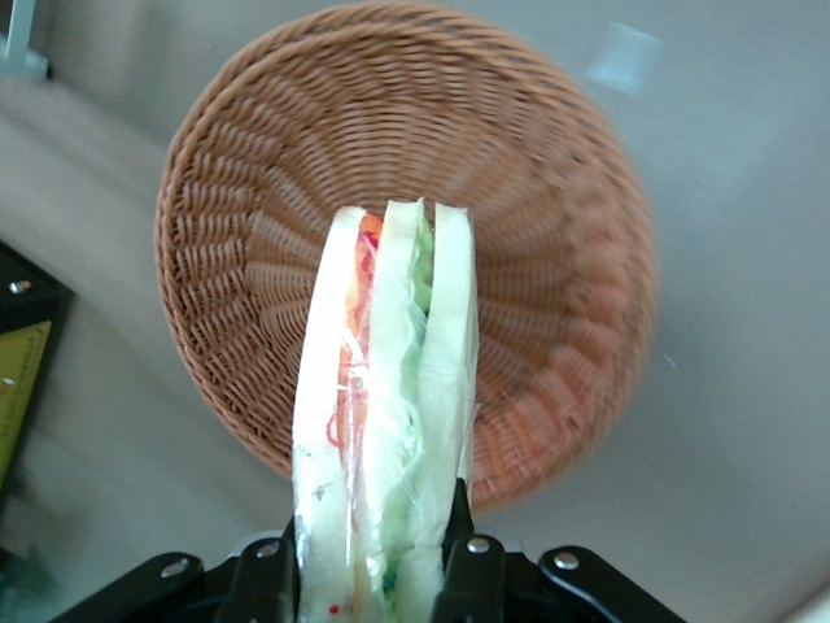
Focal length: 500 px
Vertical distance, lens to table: 31.8 cm.
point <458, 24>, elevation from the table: 5.5 cm.
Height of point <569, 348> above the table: 2.1 cm.
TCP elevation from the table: 18.4 cm.
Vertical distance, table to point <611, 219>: 5.2 cm.
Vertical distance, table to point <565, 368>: 2.4 cm.
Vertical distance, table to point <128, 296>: 0.0 cm.
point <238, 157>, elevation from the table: 3.0 cm.
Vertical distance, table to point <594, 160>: 5.5 cm.
